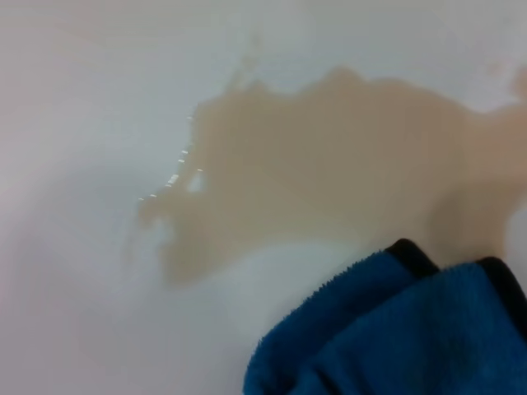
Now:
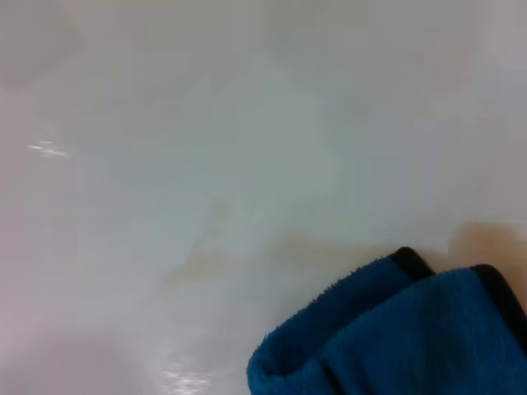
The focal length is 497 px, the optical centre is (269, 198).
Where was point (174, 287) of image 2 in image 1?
[203, 120]
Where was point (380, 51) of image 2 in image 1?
out of view
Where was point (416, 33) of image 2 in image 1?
out of view
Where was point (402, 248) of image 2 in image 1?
moved
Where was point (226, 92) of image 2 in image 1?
out of view
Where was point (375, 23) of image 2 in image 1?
out of view
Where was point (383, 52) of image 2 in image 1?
out of view
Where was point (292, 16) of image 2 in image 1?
out of view
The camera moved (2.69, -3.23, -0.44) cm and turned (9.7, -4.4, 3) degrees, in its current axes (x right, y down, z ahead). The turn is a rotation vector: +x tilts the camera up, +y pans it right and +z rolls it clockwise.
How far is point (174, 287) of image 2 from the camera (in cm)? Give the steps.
Match in image 1: (203, 120)
Lens distortion: small
Without the rotation = (203, 120) rotated by (-9.7, 4.4, -3) degrees = (240, 208)
Parallax in y = 208 - 287 = -79 px
Pixels from centre = 208 - 198 = 10 px
Depth = (focal length * move down - pixels from centre * move ahead) / parallax = (497 * (-3.23) - 10 * (-0.44)) / (-79) = (-1605.31 - (-4.4)) / (-79) = -1600.91 / (-79) = 20.3 cm
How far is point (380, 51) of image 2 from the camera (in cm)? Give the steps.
Match in image 1: out of view, so can't triangulate
Depth ~ 21.9 cm
